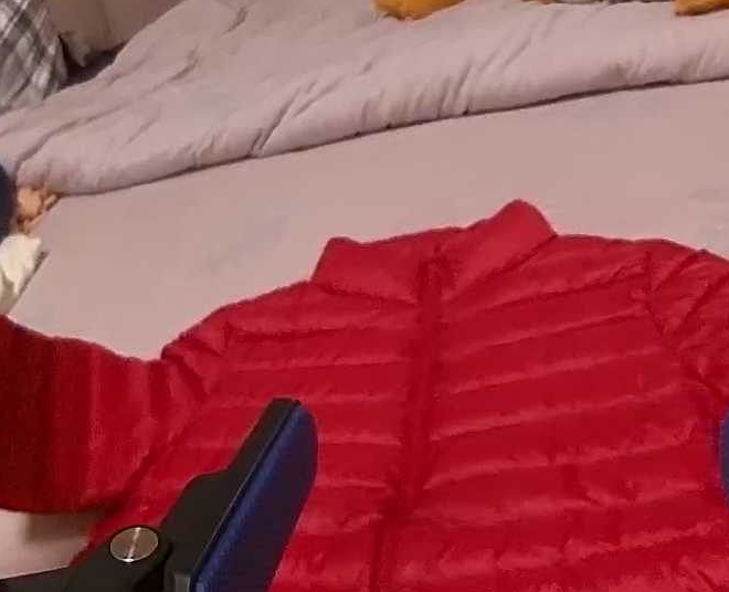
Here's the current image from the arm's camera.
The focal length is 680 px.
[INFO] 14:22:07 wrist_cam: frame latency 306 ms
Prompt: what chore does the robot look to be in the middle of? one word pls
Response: Folding

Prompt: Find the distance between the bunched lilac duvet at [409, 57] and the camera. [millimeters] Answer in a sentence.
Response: In this image, the depth of the bunched lilac duvet at [409, 57] is roughly 806 mm.

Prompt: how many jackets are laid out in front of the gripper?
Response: There is one jacket.

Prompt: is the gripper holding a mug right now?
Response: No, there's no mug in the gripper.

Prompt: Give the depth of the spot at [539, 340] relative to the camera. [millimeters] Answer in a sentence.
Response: From the viewpoint of this photo, the spot at [539, 340] is 411 mm away.

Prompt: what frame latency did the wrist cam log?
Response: 306 ms

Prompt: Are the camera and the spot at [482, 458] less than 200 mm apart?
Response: no

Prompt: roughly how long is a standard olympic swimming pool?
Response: 50 metres

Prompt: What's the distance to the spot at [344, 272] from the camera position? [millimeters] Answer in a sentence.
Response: Looking through the camera, the spot at [344, 272] is about 529 mm away.

